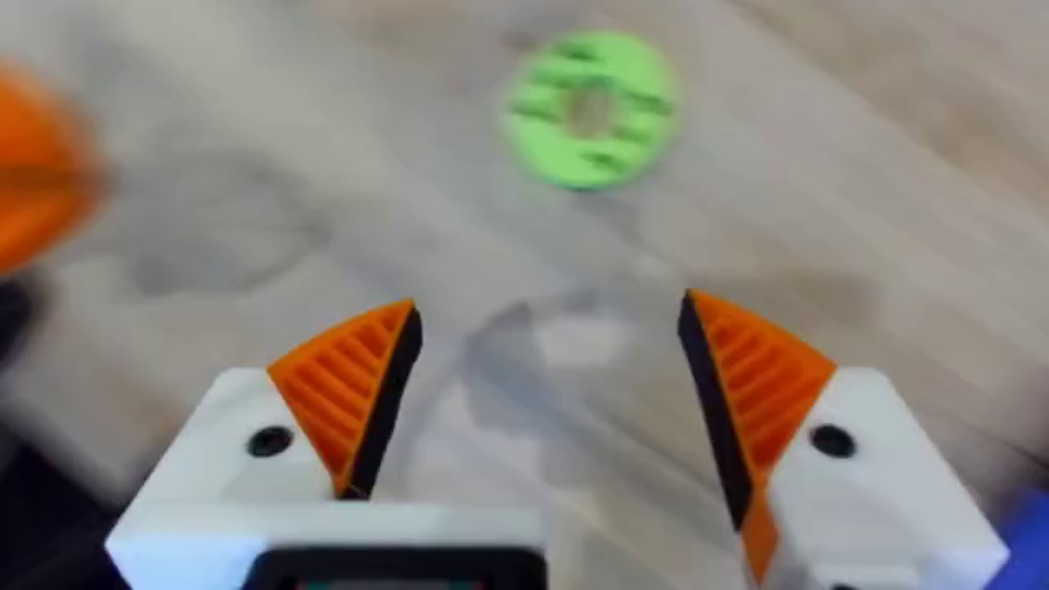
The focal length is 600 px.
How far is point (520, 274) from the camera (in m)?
0.36
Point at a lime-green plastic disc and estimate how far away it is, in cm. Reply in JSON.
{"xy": [599, 58], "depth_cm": 33.4}
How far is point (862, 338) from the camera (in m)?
0.34
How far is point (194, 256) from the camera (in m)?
0.38
